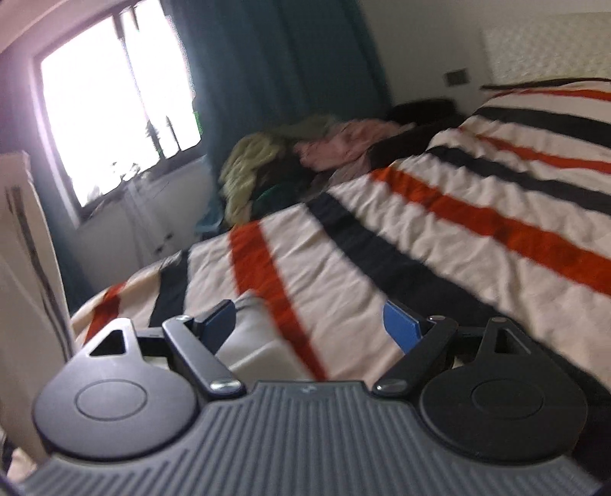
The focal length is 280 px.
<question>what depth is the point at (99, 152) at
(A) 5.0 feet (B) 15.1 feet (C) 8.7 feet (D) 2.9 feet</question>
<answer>(A)</answer>
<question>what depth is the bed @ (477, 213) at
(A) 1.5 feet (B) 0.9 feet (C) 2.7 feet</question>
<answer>(A)</answer>
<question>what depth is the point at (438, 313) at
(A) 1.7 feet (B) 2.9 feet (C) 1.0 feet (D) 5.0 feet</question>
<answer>(C)</answer>
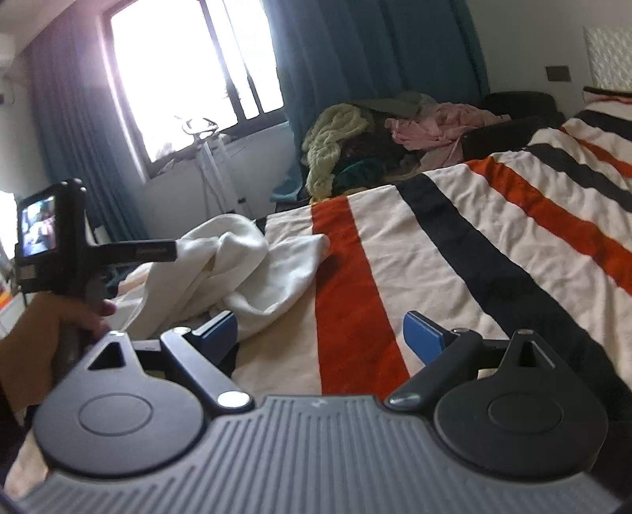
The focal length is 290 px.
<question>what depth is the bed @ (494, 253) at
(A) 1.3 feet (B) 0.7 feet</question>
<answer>(A)</answer>
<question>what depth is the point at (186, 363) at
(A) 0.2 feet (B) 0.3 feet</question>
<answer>(A)</answer>
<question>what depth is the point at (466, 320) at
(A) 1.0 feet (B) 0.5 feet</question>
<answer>(A)</answer>
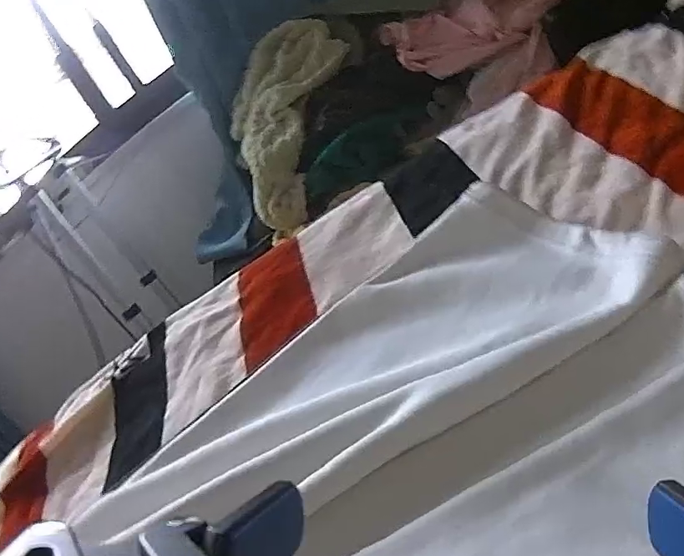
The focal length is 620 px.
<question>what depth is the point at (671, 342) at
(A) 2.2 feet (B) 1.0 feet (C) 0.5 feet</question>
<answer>(B)</answer>
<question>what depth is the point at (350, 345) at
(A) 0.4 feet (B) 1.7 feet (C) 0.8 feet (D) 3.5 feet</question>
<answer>(B)</answer>
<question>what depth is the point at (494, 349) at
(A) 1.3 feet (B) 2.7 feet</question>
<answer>(A)</answer>
